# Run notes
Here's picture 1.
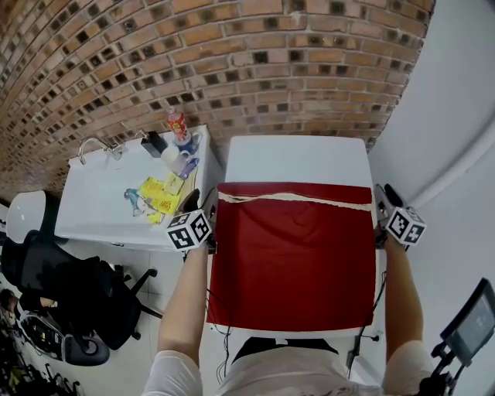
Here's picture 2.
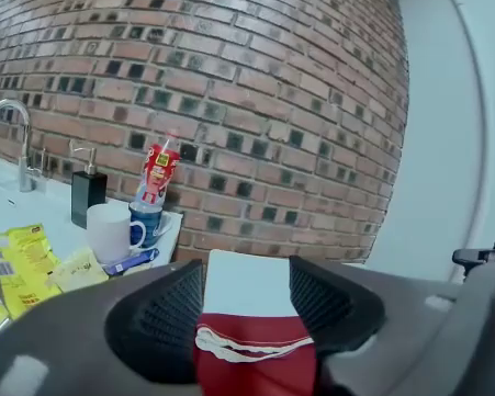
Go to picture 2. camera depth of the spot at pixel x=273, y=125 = 43.9 cm
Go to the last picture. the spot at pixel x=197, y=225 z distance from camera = 46.9 cm
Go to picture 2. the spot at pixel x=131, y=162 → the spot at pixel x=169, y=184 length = 12.2 cm
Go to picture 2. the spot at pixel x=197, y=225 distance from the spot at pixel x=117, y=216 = 22.6 cm
